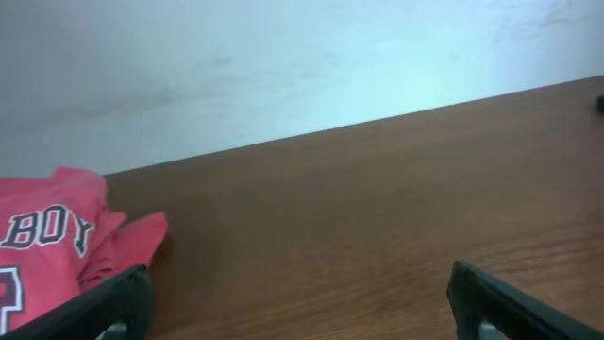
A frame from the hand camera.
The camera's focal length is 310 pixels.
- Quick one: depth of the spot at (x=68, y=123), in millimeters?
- 554 millimeters.
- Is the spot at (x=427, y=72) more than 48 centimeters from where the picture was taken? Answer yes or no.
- Yes.
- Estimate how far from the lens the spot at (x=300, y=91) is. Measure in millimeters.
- 590 millimeters.
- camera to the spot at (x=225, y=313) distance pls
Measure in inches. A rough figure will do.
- 11 inches.
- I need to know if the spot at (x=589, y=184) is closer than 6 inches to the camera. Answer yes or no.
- No.
